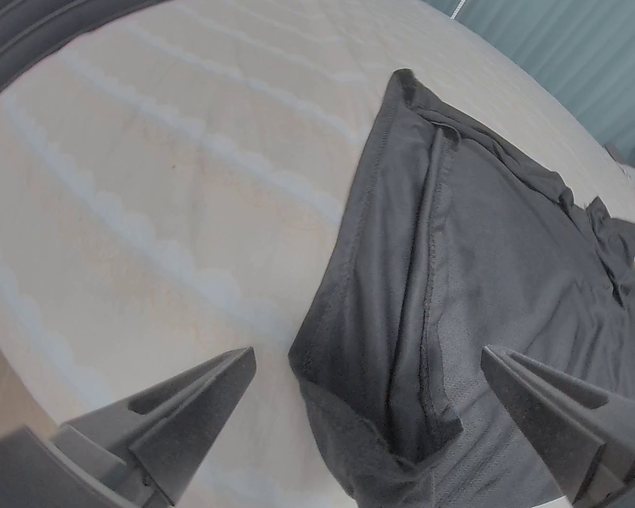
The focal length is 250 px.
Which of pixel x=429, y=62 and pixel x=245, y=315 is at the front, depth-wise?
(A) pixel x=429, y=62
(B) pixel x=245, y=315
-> (B) pixel x=245, y=315
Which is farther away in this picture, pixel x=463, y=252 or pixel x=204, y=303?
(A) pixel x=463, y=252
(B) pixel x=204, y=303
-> (A) pixel x=463, y=252
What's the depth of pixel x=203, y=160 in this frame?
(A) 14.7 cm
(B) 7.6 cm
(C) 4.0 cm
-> (A) 14.7 cm
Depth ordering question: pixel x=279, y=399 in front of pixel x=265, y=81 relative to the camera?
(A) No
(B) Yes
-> (B) Yes
